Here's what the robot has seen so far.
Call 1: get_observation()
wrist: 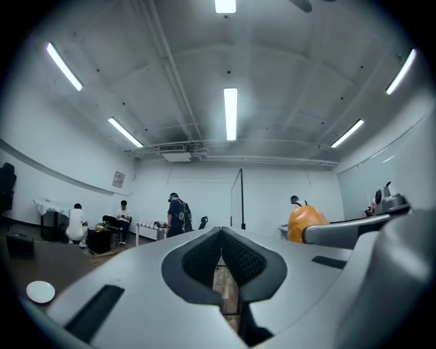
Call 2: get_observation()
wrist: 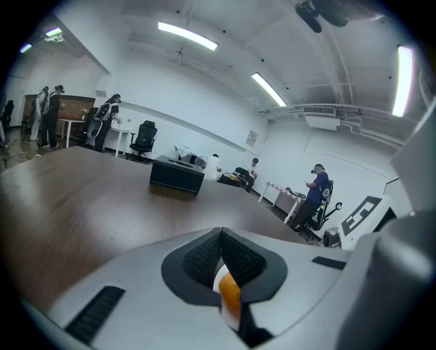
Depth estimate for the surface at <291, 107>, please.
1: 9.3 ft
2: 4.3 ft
1: 9.3 ft
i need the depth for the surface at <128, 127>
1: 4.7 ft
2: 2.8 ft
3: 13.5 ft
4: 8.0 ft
4: 8.0 ft
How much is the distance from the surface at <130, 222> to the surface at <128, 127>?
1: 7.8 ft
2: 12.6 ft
2: 12.6 ft
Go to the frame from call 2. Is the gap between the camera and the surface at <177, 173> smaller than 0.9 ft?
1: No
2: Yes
1: No
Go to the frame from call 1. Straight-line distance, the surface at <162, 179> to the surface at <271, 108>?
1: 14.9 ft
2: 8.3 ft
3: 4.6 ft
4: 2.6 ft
1: 14.9 ft
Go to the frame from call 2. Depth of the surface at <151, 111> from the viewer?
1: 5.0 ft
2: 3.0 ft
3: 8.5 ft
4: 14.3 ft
3: 8.5 ft
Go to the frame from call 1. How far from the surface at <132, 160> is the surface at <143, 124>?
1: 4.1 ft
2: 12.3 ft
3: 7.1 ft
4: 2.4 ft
3: 7.1 ft
